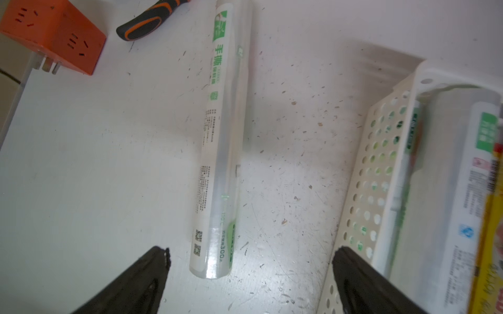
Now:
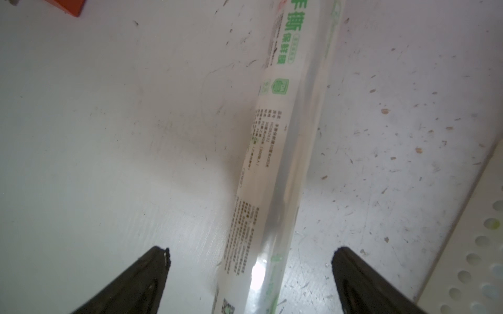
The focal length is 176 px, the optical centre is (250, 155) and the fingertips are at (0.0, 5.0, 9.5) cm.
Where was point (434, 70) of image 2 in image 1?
[320, 73]
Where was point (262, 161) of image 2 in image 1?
[209, 139]
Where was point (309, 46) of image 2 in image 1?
[226, 72]
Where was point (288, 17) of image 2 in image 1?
[214, 59]
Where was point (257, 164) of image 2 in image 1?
[207, 142]
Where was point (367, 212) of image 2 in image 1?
[294, 170]
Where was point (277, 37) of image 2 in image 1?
[210, 70]
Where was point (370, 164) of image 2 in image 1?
[290, 138]
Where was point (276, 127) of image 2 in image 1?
[214, 118]
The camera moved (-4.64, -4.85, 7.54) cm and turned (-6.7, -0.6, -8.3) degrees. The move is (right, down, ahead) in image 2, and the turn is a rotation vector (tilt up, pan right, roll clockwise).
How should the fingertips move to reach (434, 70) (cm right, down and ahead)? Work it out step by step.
Same point in image 1: (320, 73)
Lens distortion: small
With the camera's turn undone = (320, 73) rotated by (6.7, 0.6, 8.3) degrees = (340, 58)
Disparity in x = 340 - 434 = -94 px
Pixels from centre = 340 - 250 = 90 px
Depth = (focal length * move right - pixels from centre * move ahead) / disparity = (176 * (-4.64) - 90 * 7.54) / (-94) = (-816.64 - 678.6) / (-94) = -1495.24 / (-94) = 15.9 cm
Right of the camera ~ 16.7 cm
Down from the camera ~ -7.3 cm
From the fingertips = (right, down, depth) - fingertips = (16.7, -7.3, 15.9) - (0.0, 5.0, 9.5) = (16.7, -12.3, 6.4) cm
Is that point where the fingertips would close? no
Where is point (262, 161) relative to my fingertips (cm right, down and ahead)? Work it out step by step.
Same point in image 1: (209, 139)
Lens distortion: small
With the camera's turn undone = (209, 139) rotated by (6.7, 0.6, 8.3) degrees = (214, 112)
Disparity in y = 112 - 161 = -49 px
Pixels from centre = 112 - 155 = -43 px
Depth = (focal length * move down - pixels from centre * move ahead) / disparity = (176 * (-4.85) - (-43) * 7.54) / (-49) = (-853.6 - (-324.22)) / (-49) = -529.38 / (-49) = 10.8 cm
Right of the camera = (x - centre x) * depth / focal length = (262 - 250) * 10.8 / 176 = 0.7 cm
Down from the camera = (y - centre y) * depth / focal length = (161 - 155) * 10.8 / 176 = 0.4 cm
From the fingertips = (right, down, depth) - fingertips = (0.7, 0.4, 10.8) - (0.0, 5.0, 9.5) = (0.7, -4.6, 1.3) cm
Is that point where the fingertips would close? no
